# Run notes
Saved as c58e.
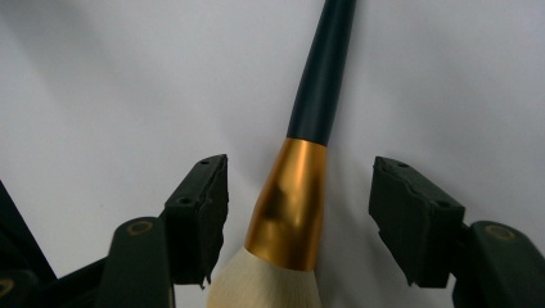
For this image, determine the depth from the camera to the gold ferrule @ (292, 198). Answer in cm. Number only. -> 10
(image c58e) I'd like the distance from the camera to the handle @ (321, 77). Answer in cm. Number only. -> 11
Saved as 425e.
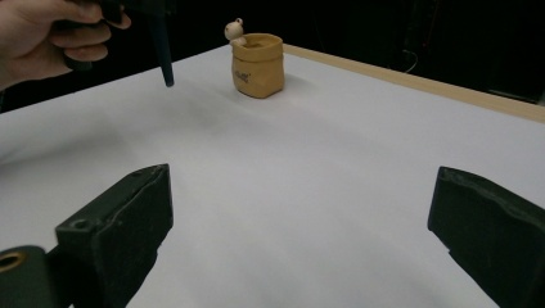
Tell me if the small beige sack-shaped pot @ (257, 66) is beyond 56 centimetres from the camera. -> No
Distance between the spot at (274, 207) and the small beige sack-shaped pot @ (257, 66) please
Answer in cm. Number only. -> 23
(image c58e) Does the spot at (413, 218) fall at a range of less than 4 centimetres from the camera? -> No
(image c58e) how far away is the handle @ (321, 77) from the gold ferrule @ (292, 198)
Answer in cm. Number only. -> 5
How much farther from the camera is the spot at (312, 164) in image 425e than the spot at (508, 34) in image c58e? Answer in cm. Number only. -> 19
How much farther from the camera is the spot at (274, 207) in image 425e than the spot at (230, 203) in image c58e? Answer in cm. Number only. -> 12
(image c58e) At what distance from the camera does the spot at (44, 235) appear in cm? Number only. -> 15
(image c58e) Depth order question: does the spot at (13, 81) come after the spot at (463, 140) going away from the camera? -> Yes
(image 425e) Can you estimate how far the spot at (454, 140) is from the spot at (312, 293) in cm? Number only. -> 24
